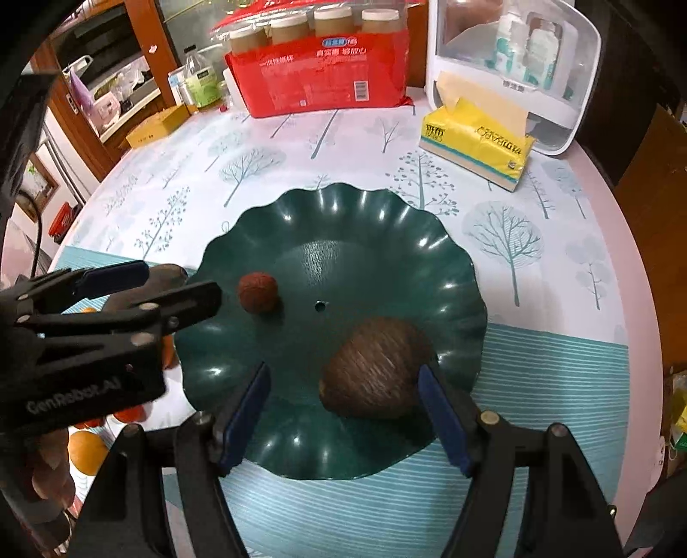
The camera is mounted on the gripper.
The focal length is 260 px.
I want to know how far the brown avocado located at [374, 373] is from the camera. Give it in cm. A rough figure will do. Approx. 13 centimeters
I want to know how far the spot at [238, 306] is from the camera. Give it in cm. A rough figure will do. Approx. 21 centimeters
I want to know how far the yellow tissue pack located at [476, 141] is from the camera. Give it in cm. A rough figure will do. Approx. 23 centimeters
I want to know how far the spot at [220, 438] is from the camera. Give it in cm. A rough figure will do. Approx. 7 centimeters
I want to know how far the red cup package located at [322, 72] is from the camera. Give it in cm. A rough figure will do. Approx. 30 centimeters
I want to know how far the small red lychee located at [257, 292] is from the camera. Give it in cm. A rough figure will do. Approx. 19 centimeters
